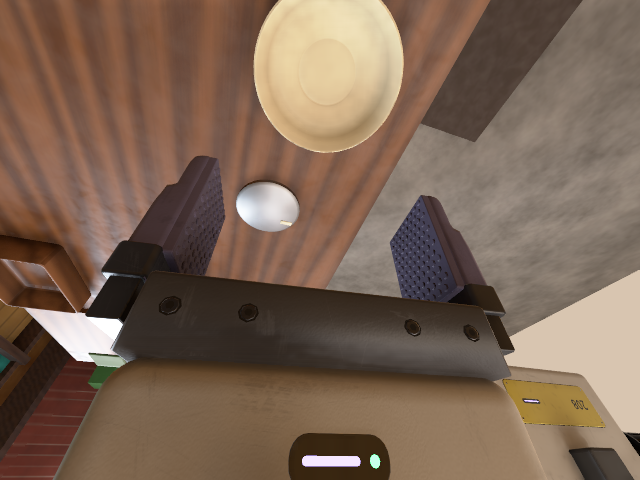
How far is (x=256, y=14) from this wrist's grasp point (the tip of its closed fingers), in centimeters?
31.3

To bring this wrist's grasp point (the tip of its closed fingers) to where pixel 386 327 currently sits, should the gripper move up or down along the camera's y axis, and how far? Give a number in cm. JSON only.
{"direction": "down", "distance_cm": 4.0}

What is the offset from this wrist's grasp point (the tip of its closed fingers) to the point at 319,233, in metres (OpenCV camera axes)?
(0.000, 0.003, 0.428)

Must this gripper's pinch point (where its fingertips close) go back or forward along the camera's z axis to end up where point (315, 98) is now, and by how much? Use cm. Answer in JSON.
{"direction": "forward", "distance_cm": 22.9}

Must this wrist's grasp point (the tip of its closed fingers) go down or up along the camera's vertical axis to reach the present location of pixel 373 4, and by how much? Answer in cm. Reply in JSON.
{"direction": "up", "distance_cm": 23.0}

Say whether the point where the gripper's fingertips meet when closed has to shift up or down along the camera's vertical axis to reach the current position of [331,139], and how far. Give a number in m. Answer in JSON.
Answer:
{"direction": "up", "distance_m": 0.133}

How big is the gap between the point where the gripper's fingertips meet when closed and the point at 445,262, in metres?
0.065

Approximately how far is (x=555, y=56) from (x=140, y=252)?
160.9 cm

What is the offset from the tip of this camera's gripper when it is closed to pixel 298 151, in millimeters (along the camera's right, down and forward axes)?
(-35, -132, 292)

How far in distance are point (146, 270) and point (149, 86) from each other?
0.409m

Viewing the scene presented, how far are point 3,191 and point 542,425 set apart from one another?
1.073 meters

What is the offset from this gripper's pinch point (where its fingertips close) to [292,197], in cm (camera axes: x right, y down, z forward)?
(-5.1, -6.3, 34.5)

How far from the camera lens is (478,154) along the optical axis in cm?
134.6

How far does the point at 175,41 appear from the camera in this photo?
31.7cm

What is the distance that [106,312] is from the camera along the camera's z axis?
61 mm

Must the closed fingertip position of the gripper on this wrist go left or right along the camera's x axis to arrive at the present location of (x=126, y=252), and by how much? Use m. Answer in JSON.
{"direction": "left", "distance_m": 0.053}

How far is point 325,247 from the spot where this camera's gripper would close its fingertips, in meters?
0.461

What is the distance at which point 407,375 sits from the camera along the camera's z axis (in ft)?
0.201

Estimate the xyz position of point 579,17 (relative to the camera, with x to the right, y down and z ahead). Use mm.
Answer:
(989, -848, 957)

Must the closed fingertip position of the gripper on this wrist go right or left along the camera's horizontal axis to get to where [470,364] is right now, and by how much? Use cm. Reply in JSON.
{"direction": "right", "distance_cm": 4.0}
